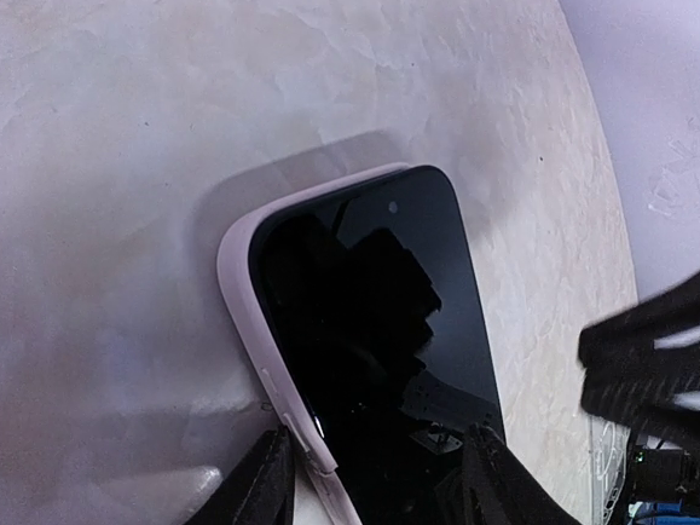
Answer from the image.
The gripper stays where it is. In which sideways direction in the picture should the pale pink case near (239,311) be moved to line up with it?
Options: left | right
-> right
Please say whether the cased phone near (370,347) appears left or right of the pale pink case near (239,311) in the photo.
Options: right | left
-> right
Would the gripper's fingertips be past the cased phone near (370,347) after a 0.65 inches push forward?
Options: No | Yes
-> No
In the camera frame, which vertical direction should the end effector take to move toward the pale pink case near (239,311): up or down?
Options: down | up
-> up
